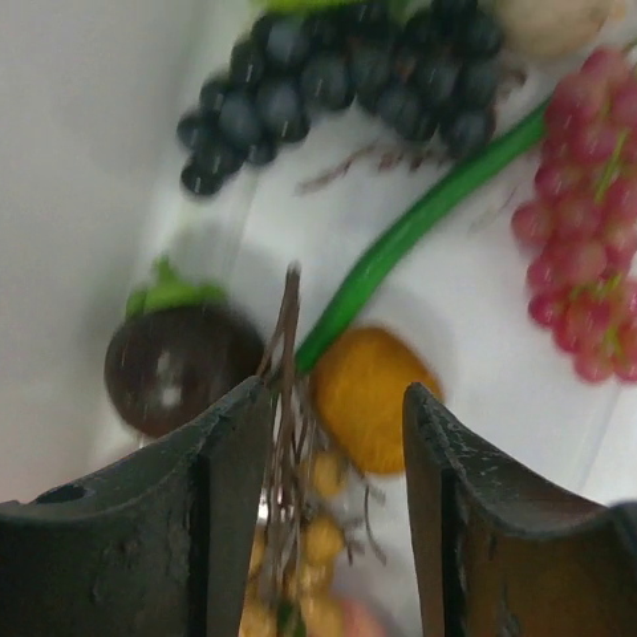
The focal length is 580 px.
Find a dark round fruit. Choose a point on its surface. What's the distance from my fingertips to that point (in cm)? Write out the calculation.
Where the fingertips would meet: at (334, 389), depth ≈ 14.9 cm
Dark round fruit: at (185, 351), depth ≈ 21.6 cm
Ahead = object depth - fingertip depth = 21.6 - 14.9 = 6.7 cm
Right of the fingertips ≈ -5.9 cm
Down from the fingertips ≈ -0.7 cm
Distance = sqrt(ahead^2 + right^2 + down^2) = sqrt(6.7^2 + (-5.9)^2 + (-0.7)^2) = 9.0 cm
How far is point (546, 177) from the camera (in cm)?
23.8
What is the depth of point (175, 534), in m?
0.07
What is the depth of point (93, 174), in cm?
19.3
